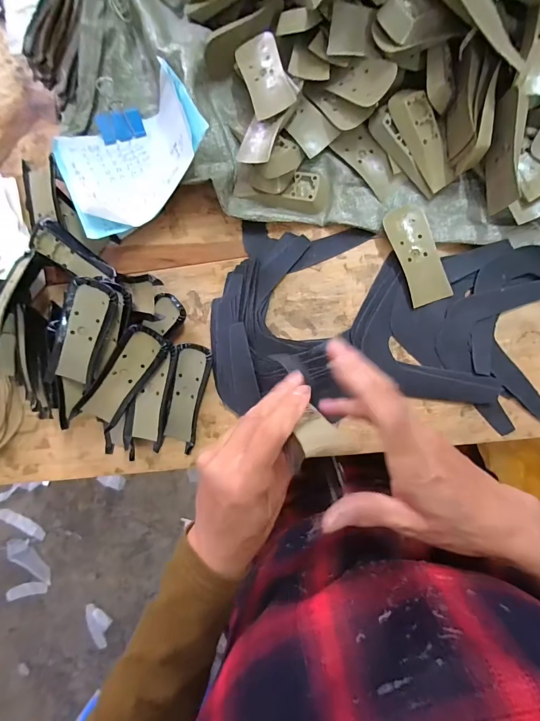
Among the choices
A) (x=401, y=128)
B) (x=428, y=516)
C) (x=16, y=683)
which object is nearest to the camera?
(x=428, y=516)

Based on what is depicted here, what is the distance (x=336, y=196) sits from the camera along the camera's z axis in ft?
1.26

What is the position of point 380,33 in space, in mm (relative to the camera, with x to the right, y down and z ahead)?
(108, -321, 335)

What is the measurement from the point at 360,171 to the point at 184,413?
1.106 feet

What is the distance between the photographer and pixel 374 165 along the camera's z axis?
38.5 centimetres

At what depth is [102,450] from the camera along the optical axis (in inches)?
15.50

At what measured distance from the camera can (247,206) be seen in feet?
1.30

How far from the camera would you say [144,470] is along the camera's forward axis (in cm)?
38.5

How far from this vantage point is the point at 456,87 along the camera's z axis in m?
0.36

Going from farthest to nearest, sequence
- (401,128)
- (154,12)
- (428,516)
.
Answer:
(154,12), (401,128), (428,516)

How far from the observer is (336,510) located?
21.5cm

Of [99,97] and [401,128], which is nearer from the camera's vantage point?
[401,128]

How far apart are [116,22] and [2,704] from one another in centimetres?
180.9

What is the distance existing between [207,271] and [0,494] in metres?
1.23

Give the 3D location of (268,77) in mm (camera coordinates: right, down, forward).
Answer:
(-1, -301, 363)

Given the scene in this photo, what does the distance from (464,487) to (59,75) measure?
1.913 ft

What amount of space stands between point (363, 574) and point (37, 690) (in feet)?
4.92

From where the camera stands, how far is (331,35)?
351mm

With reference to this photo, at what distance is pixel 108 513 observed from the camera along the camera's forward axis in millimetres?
1105

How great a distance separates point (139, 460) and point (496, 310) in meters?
0.42

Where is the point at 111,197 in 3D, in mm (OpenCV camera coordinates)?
(-183, -188, 394)

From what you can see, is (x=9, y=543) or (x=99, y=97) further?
(x=9, y=543)
